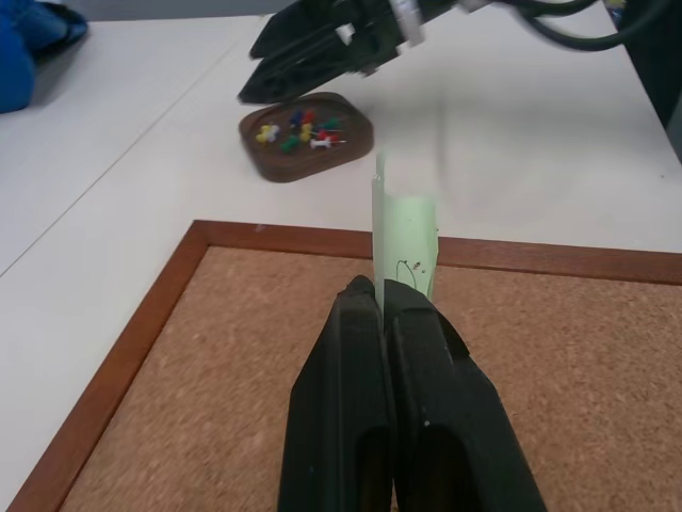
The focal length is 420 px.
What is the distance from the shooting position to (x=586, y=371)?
0.517 feet

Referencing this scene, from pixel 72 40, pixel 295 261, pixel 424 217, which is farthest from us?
pixel 72 40

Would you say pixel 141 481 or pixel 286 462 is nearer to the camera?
pixel 286 462

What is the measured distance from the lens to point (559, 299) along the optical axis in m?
0.182

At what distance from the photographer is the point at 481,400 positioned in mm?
62

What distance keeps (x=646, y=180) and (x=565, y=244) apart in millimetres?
81

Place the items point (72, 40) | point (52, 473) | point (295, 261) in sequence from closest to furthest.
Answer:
1. point (52, 473)
2. point (295, 261)
3. point (72, 40)

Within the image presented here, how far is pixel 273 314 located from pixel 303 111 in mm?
190

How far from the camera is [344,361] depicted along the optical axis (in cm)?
6.5

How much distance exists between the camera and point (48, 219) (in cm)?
28.8

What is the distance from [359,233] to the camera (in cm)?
22.5

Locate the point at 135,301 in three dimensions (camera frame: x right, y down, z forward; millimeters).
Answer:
(-109, 22, 224)

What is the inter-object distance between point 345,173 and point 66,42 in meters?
0.459

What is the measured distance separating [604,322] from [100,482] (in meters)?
0.205

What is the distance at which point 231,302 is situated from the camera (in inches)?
8.02

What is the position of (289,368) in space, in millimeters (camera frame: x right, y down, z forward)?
(-21, 45, 174)

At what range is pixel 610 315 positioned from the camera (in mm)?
173

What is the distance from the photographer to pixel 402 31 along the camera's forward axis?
233 mm

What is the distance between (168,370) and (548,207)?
20.8 cm

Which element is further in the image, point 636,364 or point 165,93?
point 165,93

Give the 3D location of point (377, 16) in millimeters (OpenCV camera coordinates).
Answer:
(21, -133, 227)

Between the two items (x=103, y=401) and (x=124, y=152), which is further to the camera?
(x=124, y=152)

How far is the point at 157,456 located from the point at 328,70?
223 millimetres
